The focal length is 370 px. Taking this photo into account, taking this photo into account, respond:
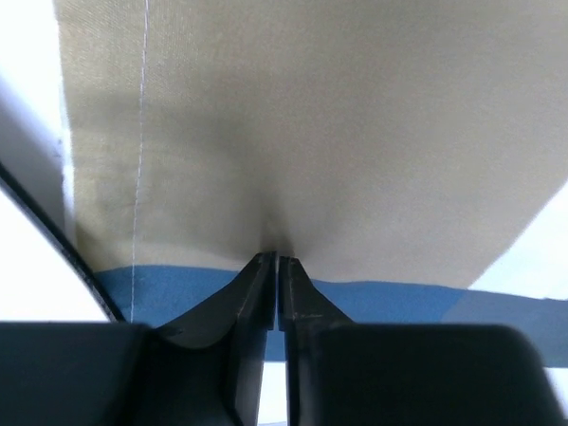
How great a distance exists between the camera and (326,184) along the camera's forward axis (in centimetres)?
12.8

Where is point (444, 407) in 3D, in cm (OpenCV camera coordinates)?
(1.3, 1.6, 2.9)

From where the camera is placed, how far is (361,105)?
111mm

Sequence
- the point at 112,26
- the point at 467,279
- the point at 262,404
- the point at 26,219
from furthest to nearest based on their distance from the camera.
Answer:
1. the point at 262,404
2. the point at 467,279
3. the point at 26,219
4. the point at 112,26

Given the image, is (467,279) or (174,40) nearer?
(174,40)

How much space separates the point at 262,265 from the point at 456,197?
0.078 meters

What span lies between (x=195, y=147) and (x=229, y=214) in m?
0.028

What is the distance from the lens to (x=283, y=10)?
9.1cm

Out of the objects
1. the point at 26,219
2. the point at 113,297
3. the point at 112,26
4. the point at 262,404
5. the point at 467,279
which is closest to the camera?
the point at 112,26

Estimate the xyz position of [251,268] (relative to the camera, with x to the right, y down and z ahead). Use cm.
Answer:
(-1.1, 1.9, 12.7)

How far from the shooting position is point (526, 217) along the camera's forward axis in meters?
0.155

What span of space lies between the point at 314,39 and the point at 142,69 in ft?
0.146

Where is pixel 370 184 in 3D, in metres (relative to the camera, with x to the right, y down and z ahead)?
(0.030, -0.010, 0.131)

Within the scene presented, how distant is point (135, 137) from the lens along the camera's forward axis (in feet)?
0.353

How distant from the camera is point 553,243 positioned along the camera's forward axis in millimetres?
168

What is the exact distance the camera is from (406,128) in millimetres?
118

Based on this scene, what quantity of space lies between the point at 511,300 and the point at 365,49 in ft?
0.554

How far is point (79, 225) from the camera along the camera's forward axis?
0.125 m

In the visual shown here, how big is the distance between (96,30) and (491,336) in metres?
0.100

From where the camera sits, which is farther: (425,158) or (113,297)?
(113,297)

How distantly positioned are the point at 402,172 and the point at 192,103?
7.3 cm

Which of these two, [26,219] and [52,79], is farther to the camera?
[26,219]

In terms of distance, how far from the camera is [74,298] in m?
0.154
